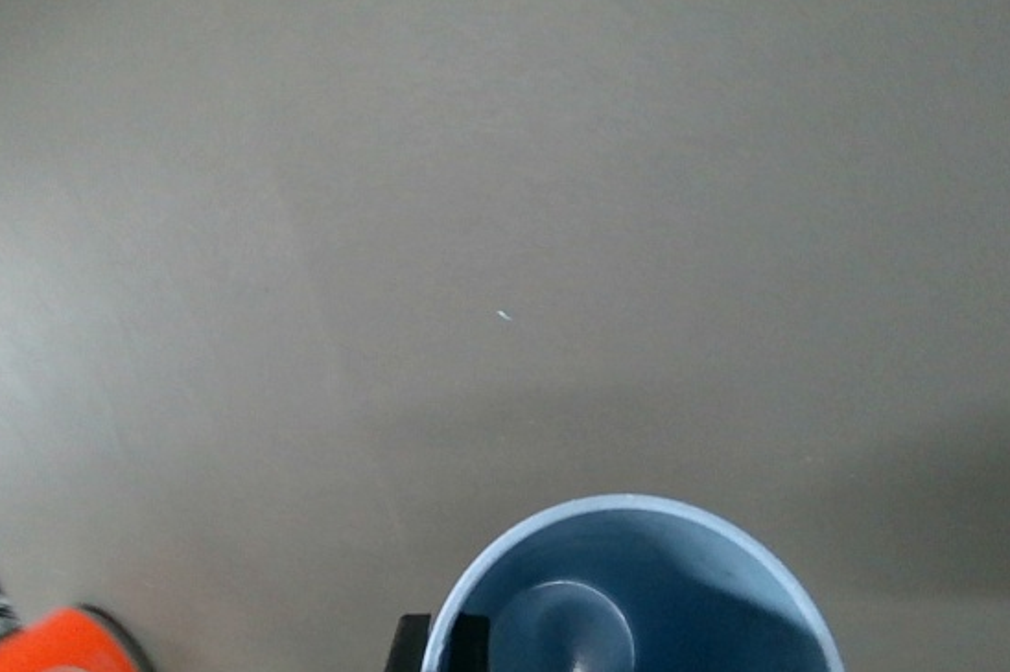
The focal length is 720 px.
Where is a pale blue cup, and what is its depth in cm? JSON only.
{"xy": [669, 650], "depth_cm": 18.8}
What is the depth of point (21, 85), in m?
0.560
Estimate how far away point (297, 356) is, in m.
0.503
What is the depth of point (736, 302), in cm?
33.5
